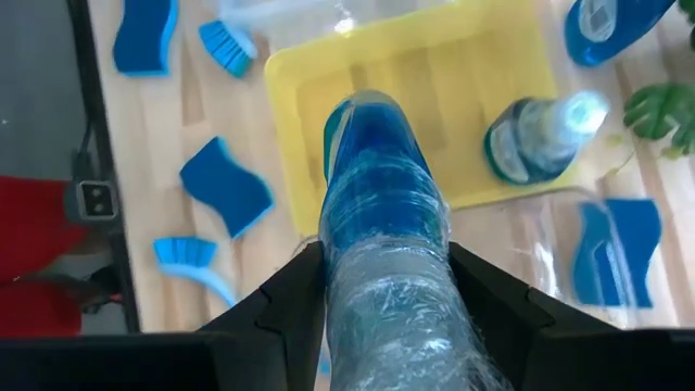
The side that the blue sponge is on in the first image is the left.
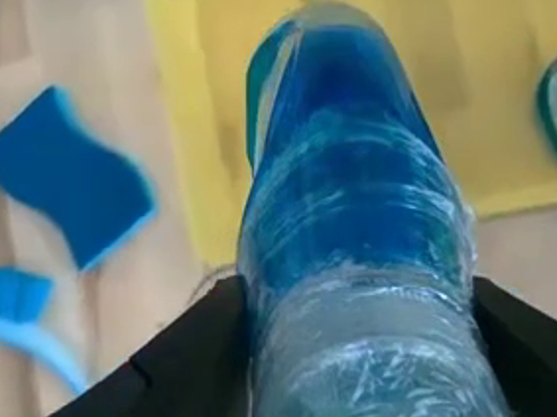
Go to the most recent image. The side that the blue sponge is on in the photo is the left.
